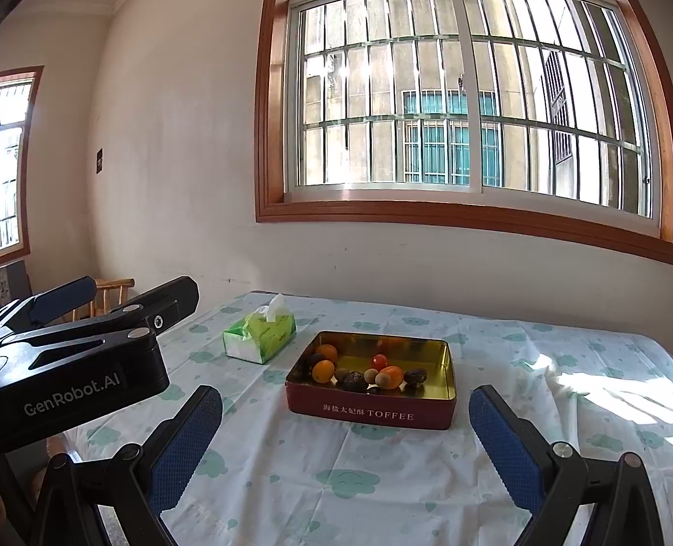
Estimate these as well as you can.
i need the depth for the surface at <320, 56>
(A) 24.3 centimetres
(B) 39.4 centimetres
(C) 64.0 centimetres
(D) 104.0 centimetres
D
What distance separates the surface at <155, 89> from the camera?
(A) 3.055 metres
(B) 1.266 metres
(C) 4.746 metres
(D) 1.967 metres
B
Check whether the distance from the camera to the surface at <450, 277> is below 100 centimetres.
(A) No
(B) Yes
B
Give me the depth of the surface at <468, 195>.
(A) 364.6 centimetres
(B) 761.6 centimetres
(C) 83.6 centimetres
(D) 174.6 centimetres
C
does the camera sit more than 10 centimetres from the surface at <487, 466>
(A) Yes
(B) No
A
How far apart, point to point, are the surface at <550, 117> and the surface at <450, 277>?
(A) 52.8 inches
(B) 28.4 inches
B
